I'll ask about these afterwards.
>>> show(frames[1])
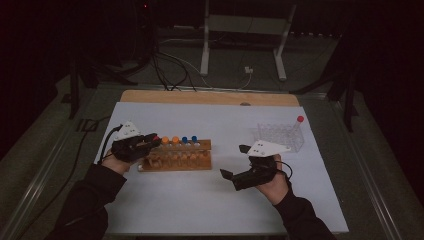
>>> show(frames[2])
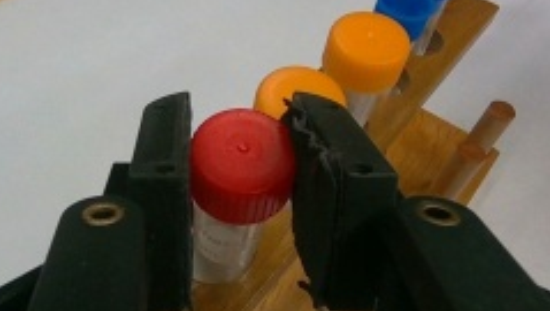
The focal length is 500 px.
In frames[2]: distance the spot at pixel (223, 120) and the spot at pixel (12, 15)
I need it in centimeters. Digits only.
28.9
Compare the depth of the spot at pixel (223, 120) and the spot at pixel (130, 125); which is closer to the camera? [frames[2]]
spot at pixel (223, 120)
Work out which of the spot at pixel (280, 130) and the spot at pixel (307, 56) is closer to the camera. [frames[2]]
spot at pixel (280, 130)
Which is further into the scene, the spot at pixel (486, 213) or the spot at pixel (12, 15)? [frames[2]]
spot at pixel (12, 15)
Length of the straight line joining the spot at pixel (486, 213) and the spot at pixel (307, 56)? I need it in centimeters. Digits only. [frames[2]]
13.3
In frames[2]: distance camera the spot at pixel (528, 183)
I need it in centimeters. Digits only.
27.8
